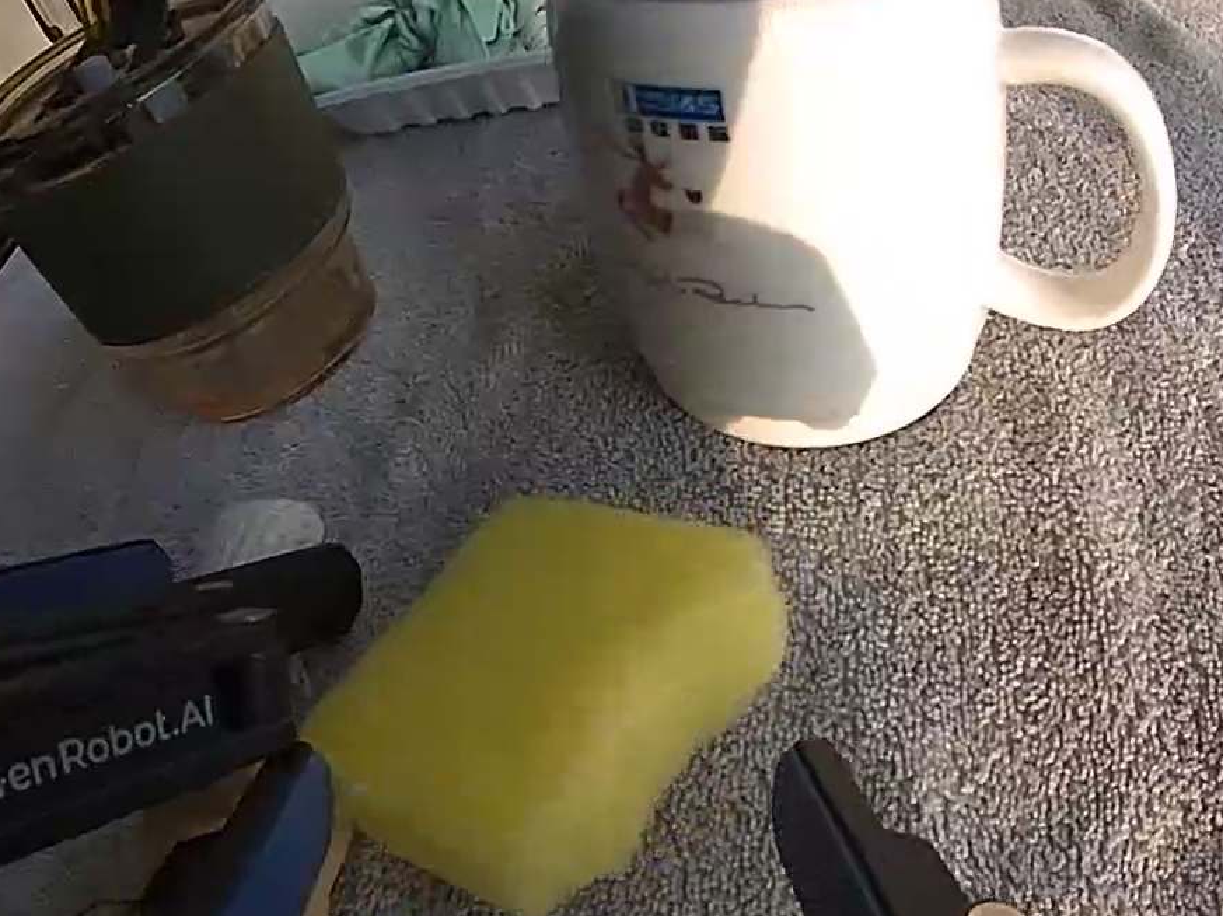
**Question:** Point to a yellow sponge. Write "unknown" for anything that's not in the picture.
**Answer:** x=562, y=699

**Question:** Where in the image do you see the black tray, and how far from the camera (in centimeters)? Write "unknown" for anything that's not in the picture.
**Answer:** unknown

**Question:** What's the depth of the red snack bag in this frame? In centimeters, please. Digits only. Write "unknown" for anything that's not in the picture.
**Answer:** unknown

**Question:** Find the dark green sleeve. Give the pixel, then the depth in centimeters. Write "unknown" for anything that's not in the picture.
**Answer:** x=170, y=195, 17.1 centimeters

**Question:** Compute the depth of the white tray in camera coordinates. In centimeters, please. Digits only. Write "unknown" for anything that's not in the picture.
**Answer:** 29.6

